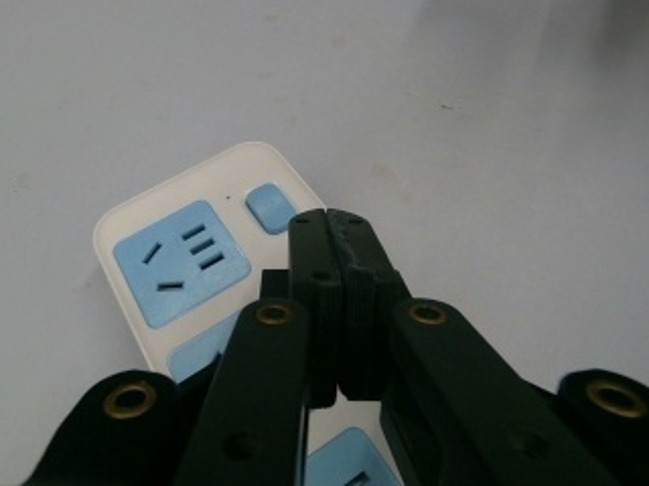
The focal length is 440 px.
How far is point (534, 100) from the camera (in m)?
0.197
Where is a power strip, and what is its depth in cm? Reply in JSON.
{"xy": [187, 241], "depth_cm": 13.8}
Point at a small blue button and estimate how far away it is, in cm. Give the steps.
Location: (270, 207)
Edge pixels: (256, 219), (285, 197)
Apparent size = sqrt((285 - 256)**2 + (219 - 197)**2) = 36 px
Physical size ~ 1.2 cm
Depth = focal length * physical size / apparent size = 440 * 1.2 / 36 = 14.7 cm
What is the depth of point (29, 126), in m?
0.209
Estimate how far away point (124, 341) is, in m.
0.155
